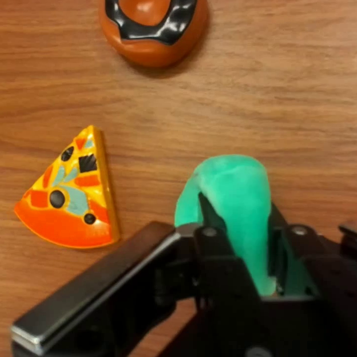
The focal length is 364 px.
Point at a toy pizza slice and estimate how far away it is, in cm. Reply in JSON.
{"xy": [72, 198], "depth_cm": 21.3}
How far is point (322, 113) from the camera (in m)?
0.203
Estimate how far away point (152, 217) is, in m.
0.221
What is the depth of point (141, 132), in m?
0.225
